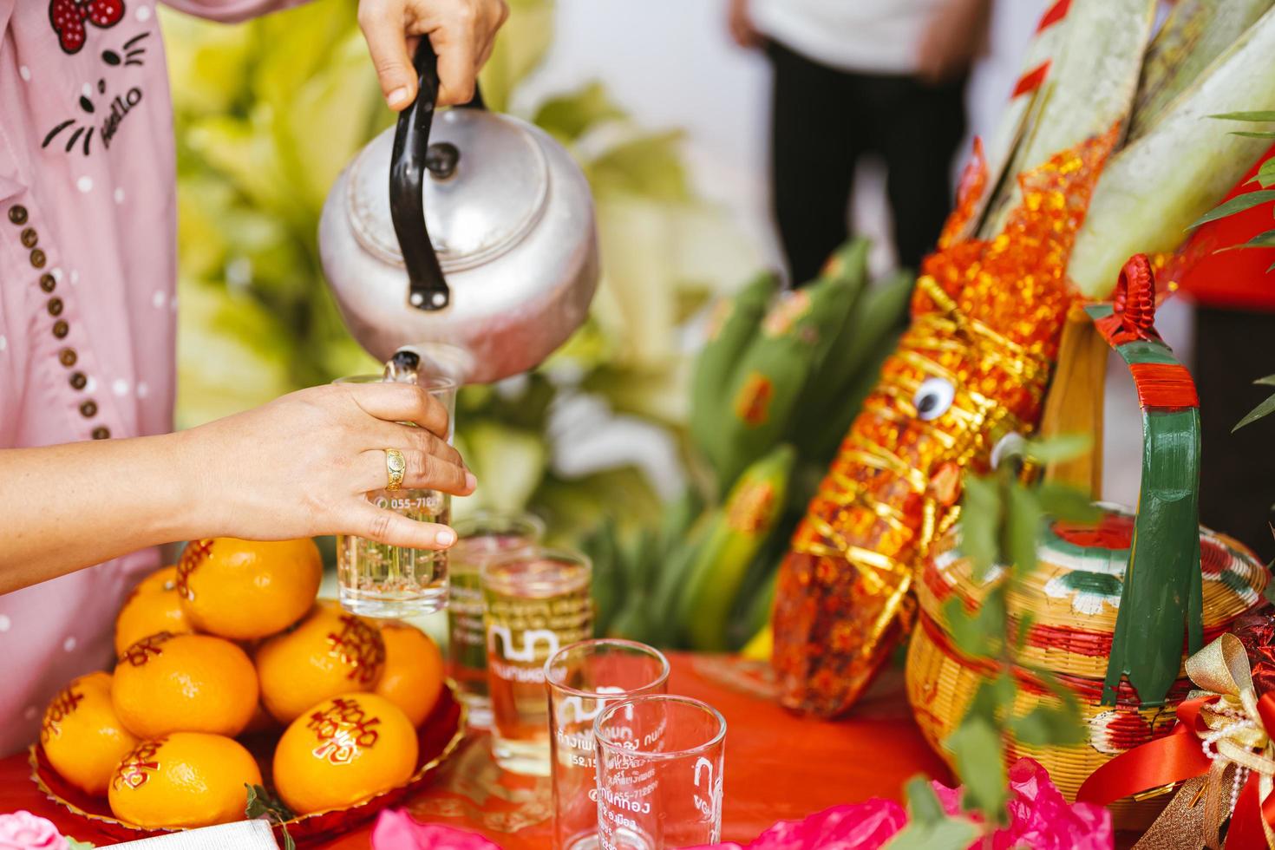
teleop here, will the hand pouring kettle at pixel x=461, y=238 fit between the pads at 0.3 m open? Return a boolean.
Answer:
True
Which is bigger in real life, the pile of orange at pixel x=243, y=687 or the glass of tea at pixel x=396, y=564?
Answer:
The pile of orange.
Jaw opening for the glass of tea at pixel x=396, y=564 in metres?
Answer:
Around 0.060 m.
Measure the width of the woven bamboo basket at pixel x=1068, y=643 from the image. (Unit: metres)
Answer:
Around 0.201 m.
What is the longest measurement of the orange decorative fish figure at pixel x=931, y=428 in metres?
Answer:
Around 0.417 m.
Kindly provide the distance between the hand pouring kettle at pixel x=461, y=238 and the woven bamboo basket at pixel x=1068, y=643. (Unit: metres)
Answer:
Around 0.401 m.
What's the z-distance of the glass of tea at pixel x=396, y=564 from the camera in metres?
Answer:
Around 1.011 m.
